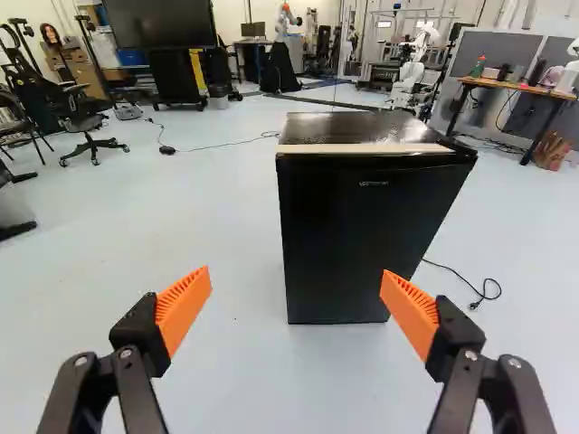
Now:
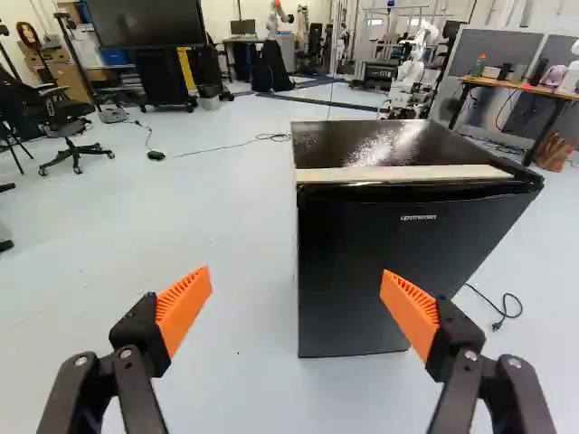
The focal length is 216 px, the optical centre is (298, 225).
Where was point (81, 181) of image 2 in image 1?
[98, 171]
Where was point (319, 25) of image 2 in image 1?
[328, 27]
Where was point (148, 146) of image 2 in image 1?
[160, 142]
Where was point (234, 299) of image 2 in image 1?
[234, 275]
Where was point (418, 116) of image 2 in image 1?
[418, 115]
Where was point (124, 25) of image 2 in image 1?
[140, 27]
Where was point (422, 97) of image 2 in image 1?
[422, 97]
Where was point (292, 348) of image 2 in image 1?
[282, 316]
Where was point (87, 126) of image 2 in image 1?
[104, 122]
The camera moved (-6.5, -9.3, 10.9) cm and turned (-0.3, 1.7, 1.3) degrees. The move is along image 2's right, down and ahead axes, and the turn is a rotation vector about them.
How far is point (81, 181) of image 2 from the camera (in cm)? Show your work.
Match in image 1: (98, 171)
Lens distortion: small
With the camera's turn undone = (98, 171) rotated by (0.3, -1.7, -1.3) degrees = (84, 173)
Shift in y = 173 − 181 = -8 px, too small to triangulate
Estimated depth ≈ 198.7 cm
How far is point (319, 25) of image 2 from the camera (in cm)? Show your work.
Match in image 1: (328, 27)
Lens distortion: small
With the camera's turn undone = (328, 27) rotated by (0.3, -1.7, -1.3) degrees = (317, 25)
Shift in x = 317 − 319 = -2 px, too small to triangulate
Estimated depth ≈ 676.0 cm
